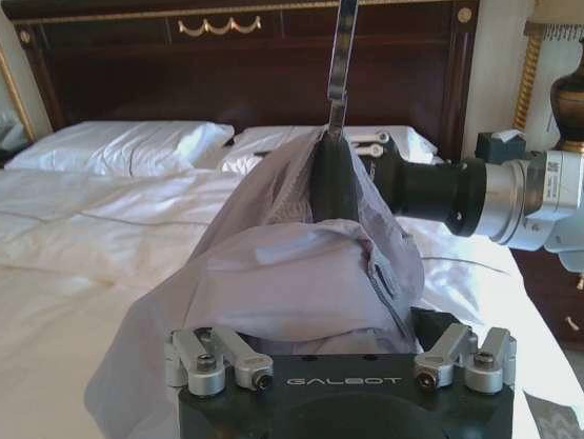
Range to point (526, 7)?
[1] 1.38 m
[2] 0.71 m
[1] 1.38 m
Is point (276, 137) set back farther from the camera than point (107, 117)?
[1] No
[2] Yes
[1] No
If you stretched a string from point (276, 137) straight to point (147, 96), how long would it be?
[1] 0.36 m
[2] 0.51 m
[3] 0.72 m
[3] 0.72 m
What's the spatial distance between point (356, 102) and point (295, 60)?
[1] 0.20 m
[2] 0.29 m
[2] 0.29 m
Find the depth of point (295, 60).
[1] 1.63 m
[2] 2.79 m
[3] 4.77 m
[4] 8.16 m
[1] 1.63 m
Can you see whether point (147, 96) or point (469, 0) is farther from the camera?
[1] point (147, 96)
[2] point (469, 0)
[1] point (147, 96)
